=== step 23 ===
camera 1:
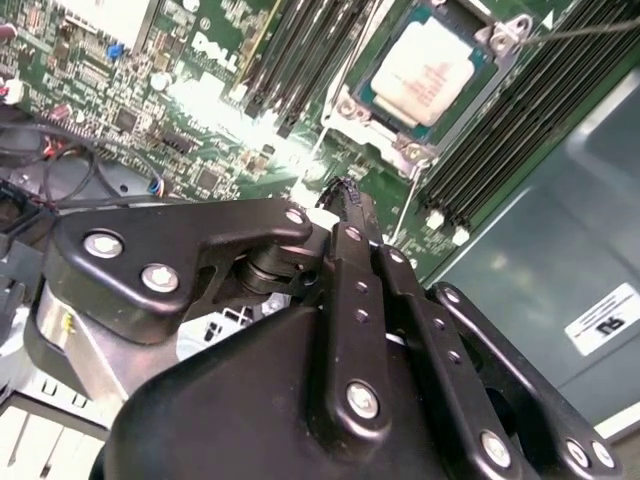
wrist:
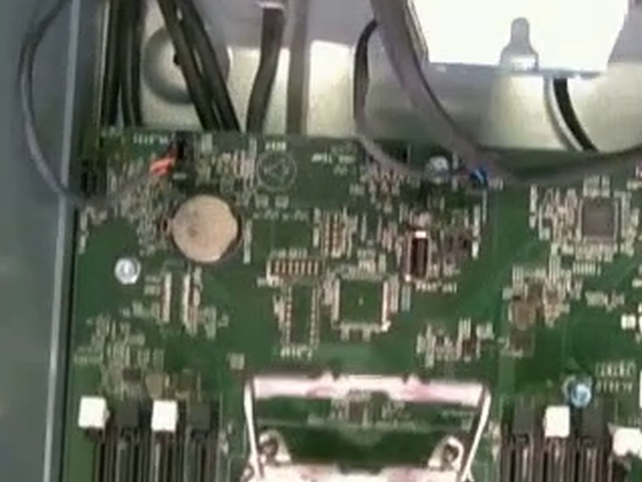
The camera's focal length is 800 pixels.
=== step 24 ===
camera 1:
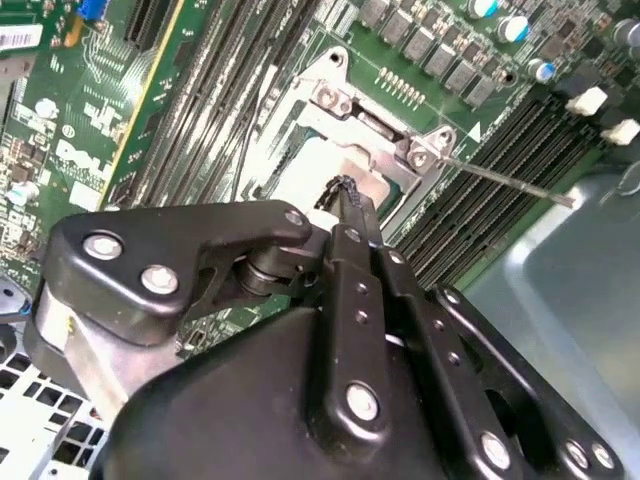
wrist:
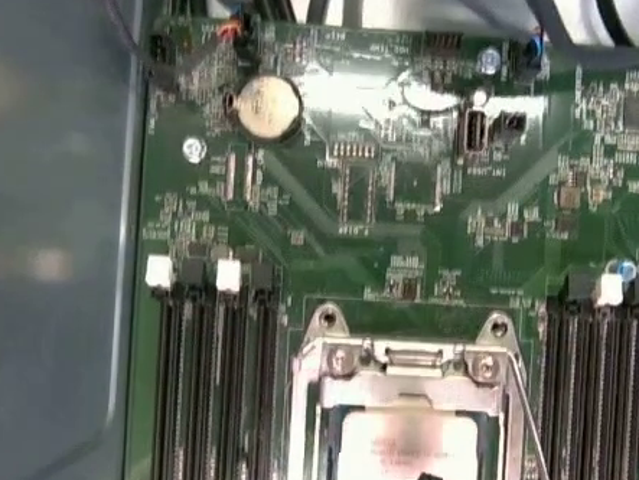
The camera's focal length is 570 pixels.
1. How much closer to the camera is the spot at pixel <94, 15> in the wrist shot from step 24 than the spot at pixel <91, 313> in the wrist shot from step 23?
9.1 centimetres.
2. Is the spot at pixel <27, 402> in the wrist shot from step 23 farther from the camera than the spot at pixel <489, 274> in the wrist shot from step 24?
Yes.
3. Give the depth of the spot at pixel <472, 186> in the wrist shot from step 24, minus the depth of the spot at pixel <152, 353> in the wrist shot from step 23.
-6.7 centimetres.
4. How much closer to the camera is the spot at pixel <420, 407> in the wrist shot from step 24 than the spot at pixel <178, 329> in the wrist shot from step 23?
7.8 centimetres.
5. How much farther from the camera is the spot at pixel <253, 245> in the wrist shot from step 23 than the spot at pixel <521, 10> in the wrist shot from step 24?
4.9 centimetres.
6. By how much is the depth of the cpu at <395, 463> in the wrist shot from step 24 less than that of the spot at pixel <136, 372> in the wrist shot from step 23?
8.0 centimetres.
